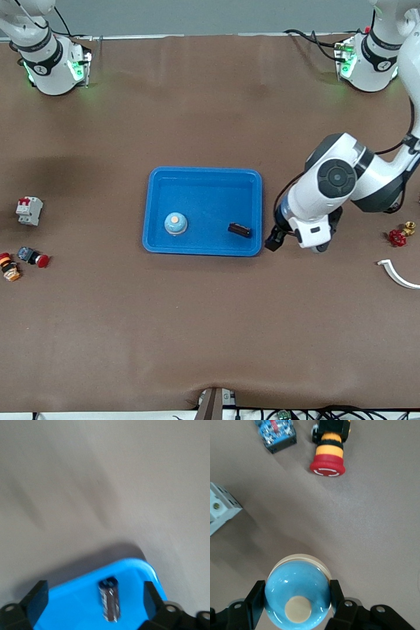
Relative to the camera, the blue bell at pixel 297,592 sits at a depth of 12 cm.
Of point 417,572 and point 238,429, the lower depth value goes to point 238,429.
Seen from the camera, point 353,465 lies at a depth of 20 cm.
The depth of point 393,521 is 21 cm.
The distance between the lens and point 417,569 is 22 cm.
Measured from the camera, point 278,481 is 20 cm away.
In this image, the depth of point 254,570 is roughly 21 cm.
